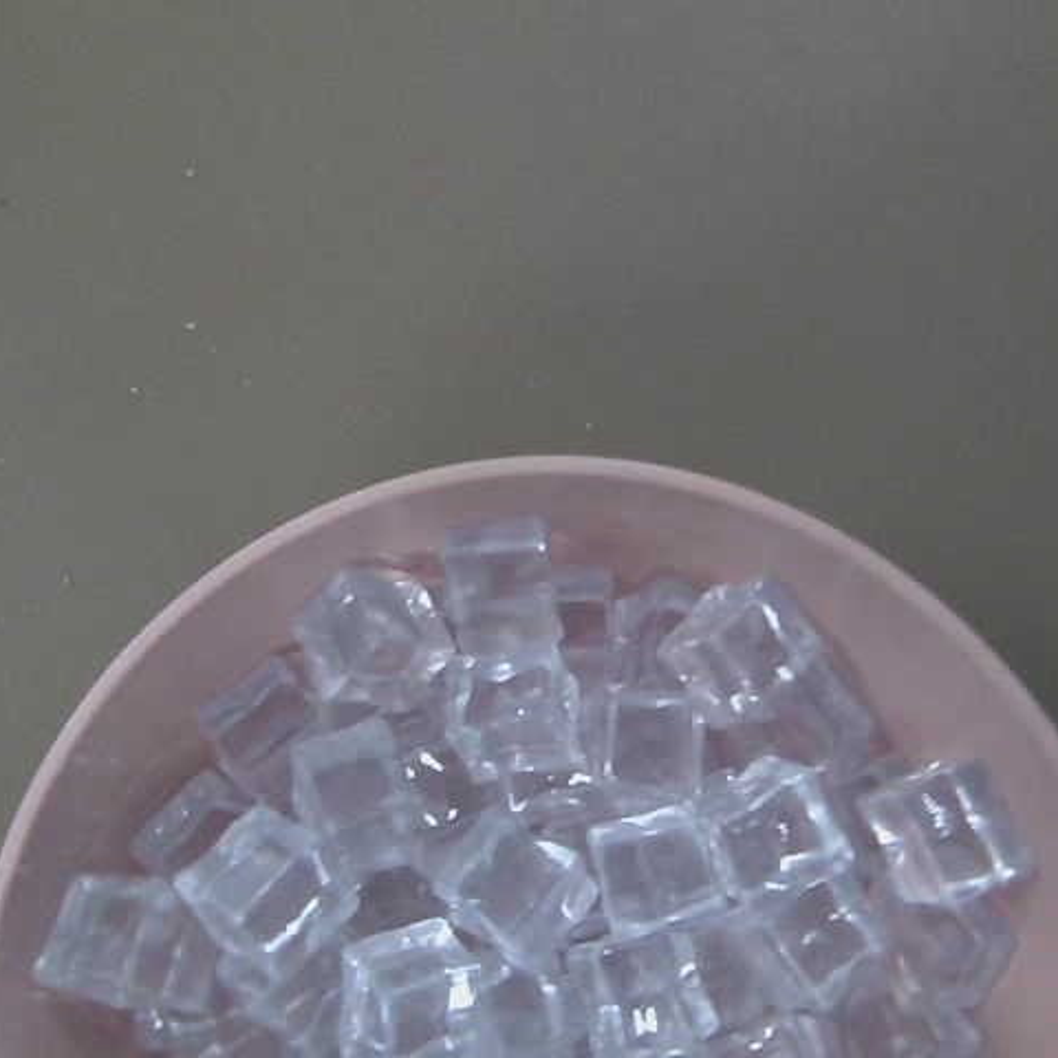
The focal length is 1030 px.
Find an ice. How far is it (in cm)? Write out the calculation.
Location: (942, 821)
Edges: (918, 772), (975, 896)
Span in pixels = sqrt((975 - 918)^2 + (896 - 772)^2) = 136 px
Physical span ≈ 2.7 cm
Depth = focal length * physical span / span in pixels = 1030 * 2.7 / 136 = 20.4 cm
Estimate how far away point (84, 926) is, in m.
0.20
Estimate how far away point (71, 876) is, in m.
0.20
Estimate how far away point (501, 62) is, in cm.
32.0
